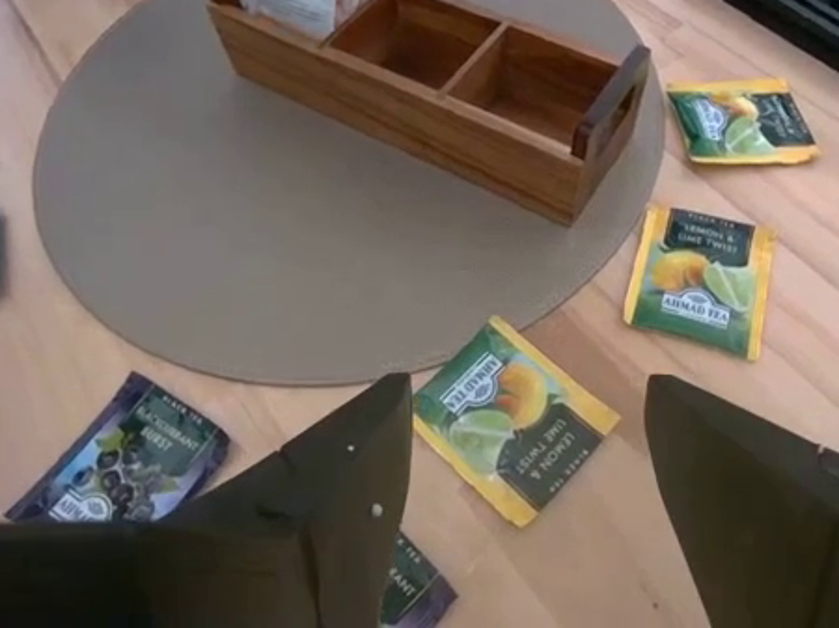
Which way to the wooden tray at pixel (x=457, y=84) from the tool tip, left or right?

left

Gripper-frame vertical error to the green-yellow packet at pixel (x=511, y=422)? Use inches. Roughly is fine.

4 inches down

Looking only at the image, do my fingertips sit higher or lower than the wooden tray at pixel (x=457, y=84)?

lower

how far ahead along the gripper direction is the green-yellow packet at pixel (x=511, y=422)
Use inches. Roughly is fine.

about 5 inches

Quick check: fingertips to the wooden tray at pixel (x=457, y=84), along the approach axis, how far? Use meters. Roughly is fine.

about 0.24 meters

